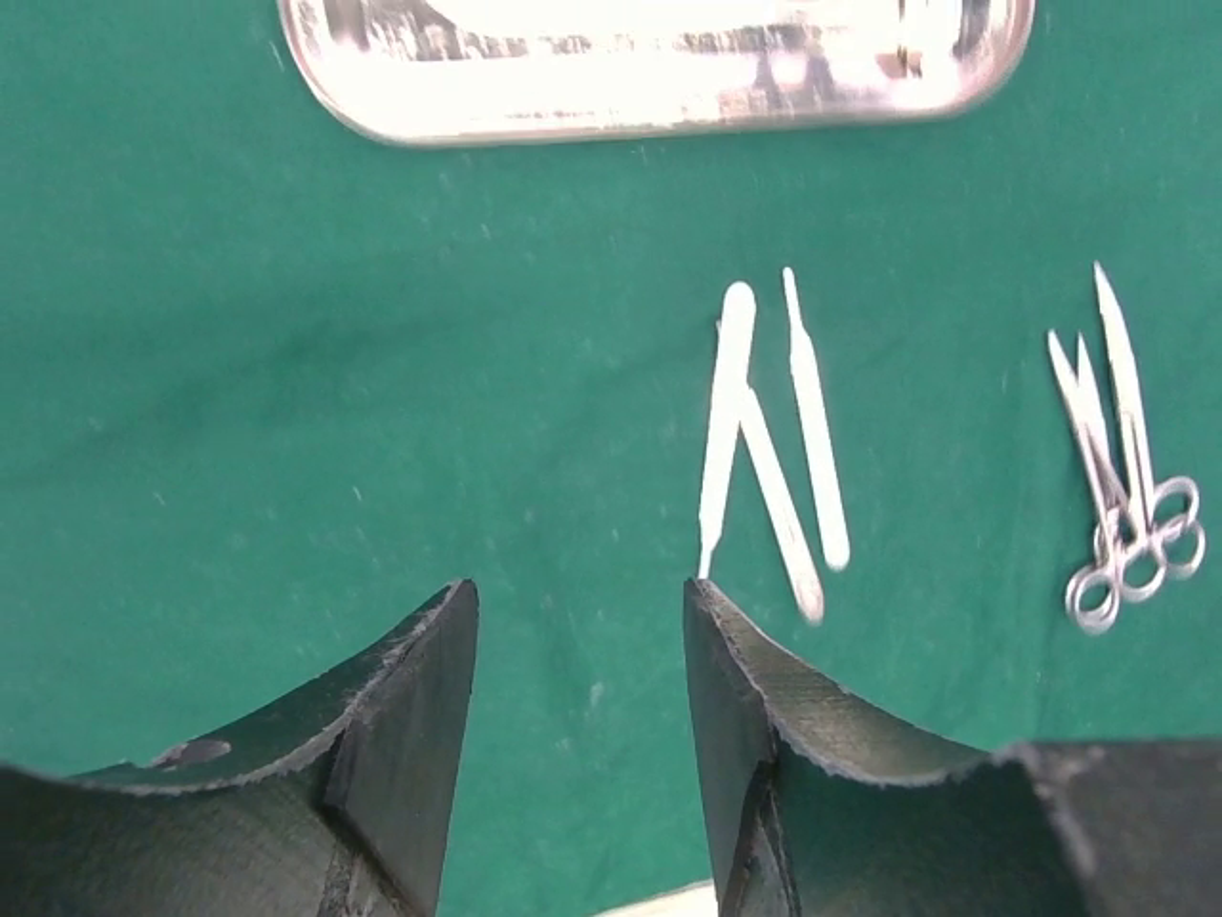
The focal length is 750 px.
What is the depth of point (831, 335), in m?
0.286
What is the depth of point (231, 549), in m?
0.269
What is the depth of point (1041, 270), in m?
0.294
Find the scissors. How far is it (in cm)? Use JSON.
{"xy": [1131, 533], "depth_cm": 33.8}
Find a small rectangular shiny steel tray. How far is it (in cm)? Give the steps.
Location: (413, 71)
Edge pixels: (302, 72), (1009, 72)
Size in the image = 1009 − 302 = 707 px
True size ≈ 24.2 cm
Distance from the camera = focal length × true size ÷ size in the image = 750 × 24.2 ÷ 707 = 25.7 cm
